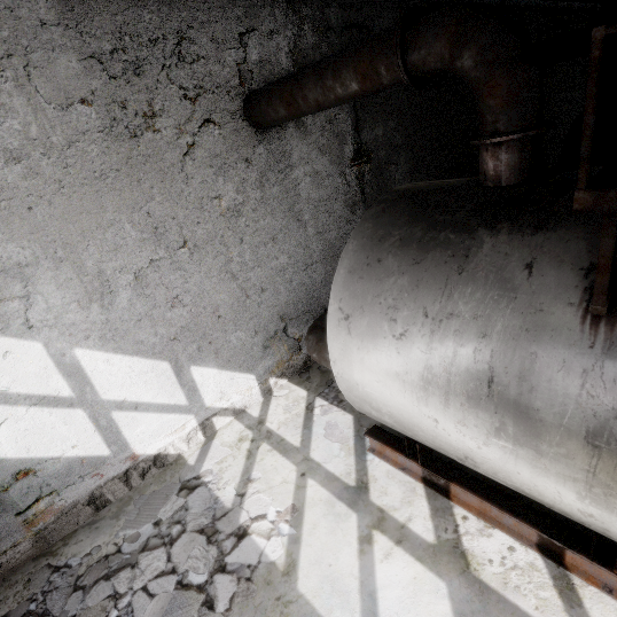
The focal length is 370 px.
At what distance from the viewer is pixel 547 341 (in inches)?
109

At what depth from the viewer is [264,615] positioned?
400 centimetres

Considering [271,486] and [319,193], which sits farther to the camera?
[319,193]

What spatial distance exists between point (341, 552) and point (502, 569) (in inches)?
71.7

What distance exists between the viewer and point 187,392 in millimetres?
6547

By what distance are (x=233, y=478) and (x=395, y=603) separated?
9.89 ft

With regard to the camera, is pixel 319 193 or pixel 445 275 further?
pixel 319 193

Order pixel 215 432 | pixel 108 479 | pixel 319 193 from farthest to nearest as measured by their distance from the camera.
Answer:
1. pixel 319 193
2. pixel 215 432
3. pixel 108 479

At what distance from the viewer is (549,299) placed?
281 cm

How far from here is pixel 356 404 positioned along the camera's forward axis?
4.99 meters

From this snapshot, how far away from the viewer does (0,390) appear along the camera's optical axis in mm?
4825

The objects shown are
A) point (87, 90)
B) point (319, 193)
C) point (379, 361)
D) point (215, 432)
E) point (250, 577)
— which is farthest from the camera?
point (319, 193)

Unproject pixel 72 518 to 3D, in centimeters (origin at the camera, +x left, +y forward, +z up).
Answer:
(366, 565, -328)

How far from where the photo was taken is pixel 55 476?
5.40 meters

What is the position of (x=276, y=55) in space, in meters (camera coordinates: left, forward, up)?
(0.54, 6.57, 4.38)

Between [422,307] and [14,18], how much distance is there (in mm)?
5604

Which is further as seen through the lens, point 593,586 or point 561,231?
point 593,586

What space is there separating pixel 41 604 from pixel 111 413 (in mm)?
2481

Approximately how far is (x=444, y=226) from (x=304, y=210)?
13.8ft

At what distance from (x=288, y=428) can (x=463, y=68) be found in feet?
19.0

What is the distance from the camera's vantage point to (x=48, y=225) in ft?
16.0

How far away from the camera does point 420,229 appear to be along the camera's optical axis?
3.93m

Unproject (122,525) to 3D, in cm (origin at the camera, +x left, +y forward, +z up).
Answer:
(285, 555, -333)
